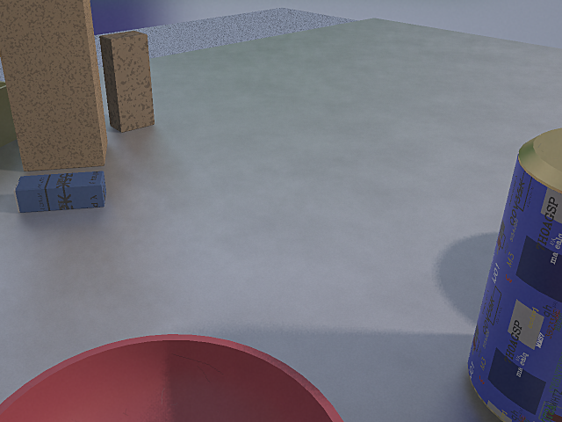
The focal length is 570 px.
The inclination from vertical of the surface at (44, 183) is 89°.
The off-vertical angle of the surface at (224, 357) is 6°.
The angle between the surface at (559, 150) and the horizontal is 0°.
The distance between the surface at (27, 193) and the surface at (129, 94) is 17.2 cm.
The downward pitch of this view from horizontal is 28°.
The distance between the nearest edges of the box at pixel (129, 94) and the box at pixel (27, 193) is 12.7 cm.
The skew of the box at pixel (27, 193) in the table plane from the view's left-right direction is 12°.
